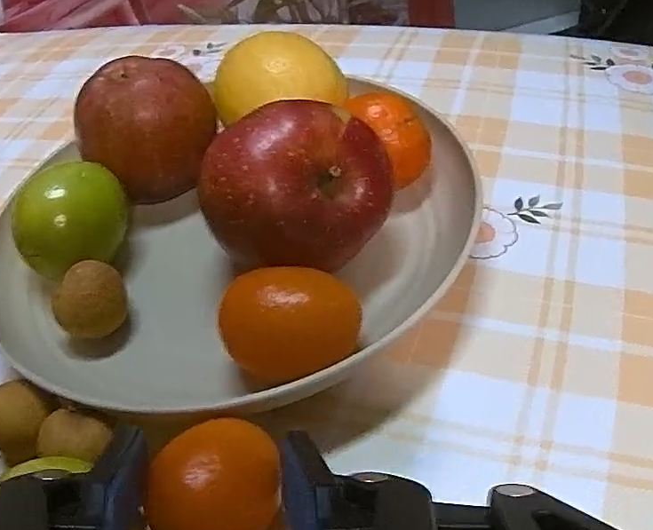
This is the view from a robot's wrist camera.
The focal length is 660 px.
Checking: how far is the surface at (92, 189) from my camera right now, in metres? I'd say 0.237 metres.
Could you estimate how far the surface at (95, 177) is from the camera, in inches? Around 9.4 inches.
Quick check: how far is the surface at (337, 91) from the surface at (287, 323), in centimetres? Around 11.8 centimetres, point to point.
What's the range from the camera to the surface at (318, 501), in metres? The depth is 0.102 metres.
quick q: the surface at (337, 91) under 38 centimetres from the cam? Yes.
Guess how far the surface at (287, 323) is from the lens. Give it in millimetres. Roughly 189 millimetres.
